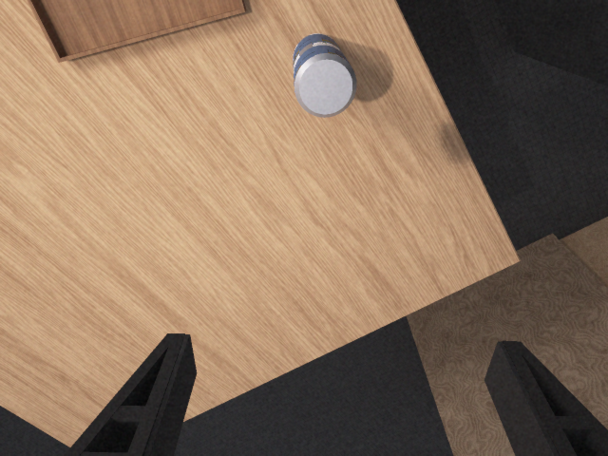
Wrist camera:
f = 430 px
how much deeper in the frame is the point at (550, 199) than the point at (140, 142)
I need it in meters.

It's 0.90 meters farther away.

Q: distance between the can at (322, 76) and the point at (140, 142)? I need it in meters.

0.27 meters or so.

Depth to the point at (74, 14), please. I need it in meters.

0.44 meters or so.

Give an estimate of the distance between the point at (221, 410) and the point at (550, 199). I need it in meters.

It comes to 1.59 meters.

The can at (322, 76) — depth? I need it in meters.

Somewhere near 0.36 meters.

